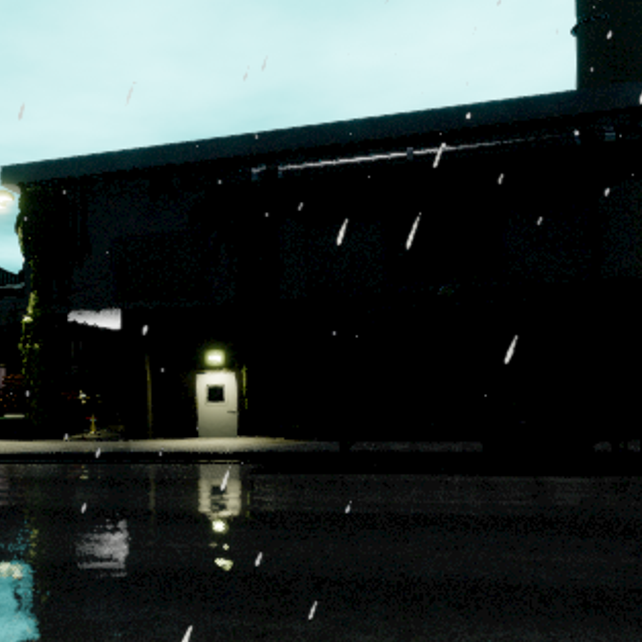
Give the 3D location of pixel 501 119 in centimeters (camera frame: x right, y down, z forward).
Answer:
(534, -617, 2267)

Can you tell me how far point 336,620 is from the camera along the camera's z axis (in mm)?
6204

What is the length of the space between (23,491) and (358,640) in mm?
10433

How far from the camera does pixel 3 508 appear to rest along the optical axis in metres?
11.5

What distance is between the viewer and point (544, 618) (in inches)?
255

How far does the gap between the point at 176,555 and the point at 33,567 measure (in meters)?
1.89

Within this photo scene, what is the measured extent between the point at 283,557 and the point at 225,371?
15.6 metres

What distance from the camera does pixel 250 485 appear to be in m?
14.3

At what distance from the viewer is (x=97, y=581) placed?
7158mm

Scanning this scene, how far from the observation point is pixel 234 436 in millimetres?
23516

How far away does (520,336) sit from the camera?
16027 mm

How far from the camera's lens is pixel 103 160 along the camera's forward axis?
23549mm

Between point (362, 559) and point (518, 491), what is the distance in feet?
20.0

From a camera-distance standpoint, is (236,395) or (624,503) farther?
(236,395)

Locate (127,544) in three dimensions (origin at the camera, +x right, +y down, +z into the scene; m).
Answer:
(-2.81, 3.26, 8.90)

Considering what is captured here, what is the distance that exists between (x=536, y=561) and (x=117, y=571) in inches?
204

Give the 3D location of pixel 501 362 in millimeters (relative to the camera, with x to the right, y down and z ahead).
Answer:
(3925, 1050, 15993)

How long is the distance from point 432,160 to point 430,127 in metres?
1.38

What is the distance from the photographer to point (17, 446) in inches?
837
